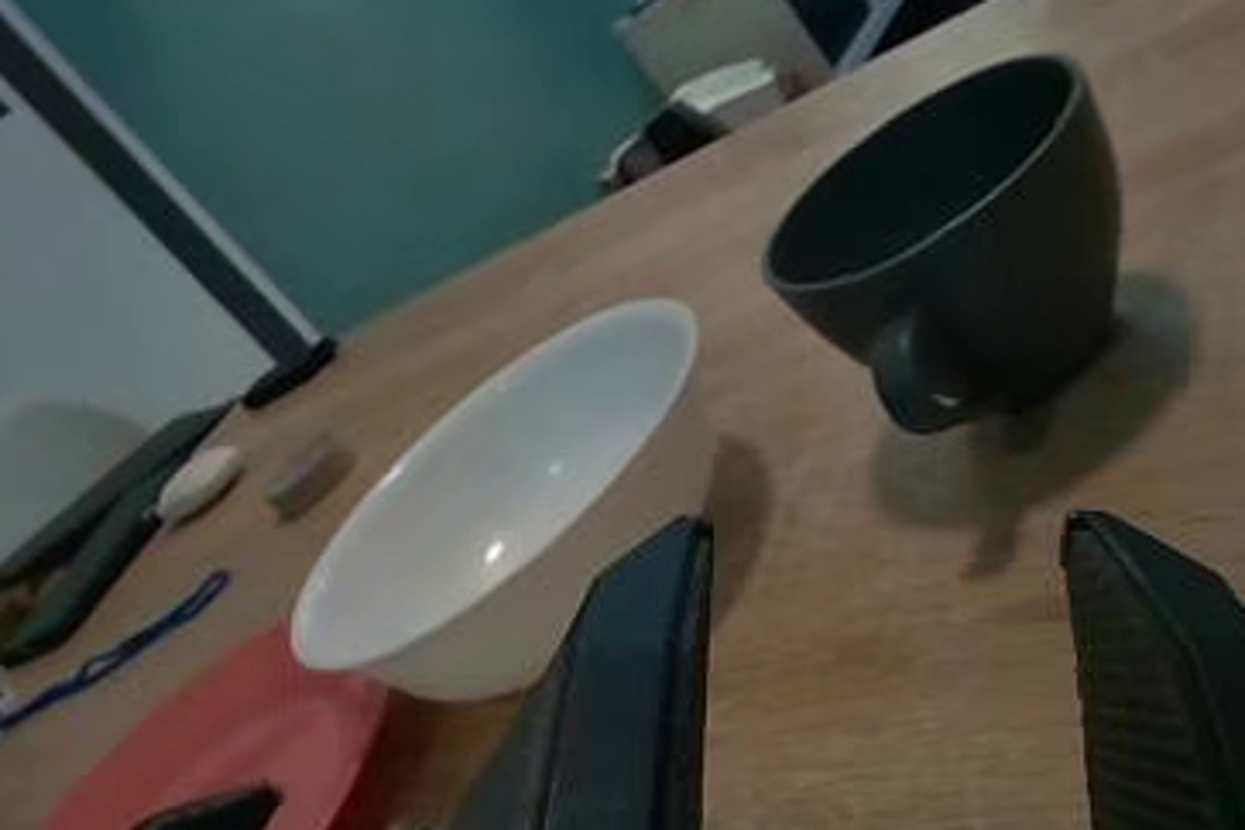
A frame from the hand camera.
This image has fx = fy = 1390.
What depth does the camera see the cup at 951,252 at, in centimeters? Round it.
Approx. 32 cm
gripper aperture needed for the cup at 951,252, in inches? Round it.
Approx. 3 in
